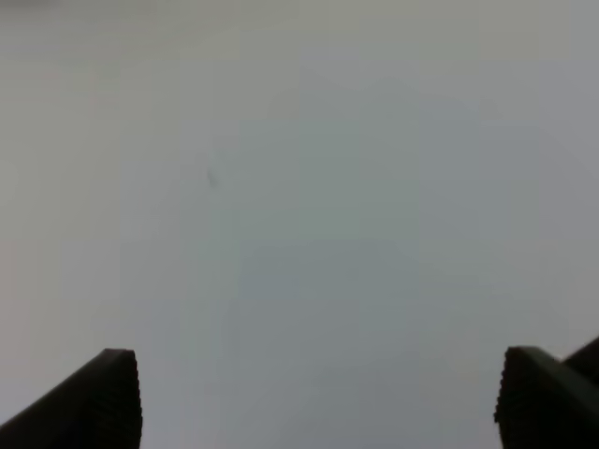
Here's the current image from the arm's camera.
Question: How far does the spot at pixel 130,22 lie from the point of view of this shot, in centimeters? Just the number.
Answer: 38.4

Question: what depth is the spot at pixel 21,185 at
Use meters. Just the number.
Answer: 0.351

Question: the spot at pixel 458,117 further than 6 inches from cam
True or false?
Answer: True.

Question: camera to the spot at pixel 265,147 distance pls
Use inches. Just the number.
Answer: 13.8

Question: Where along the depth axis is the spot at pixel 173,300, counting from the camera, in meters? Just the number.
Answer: 0.322

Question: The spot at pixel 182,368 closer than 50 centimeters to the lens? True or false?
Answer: True.

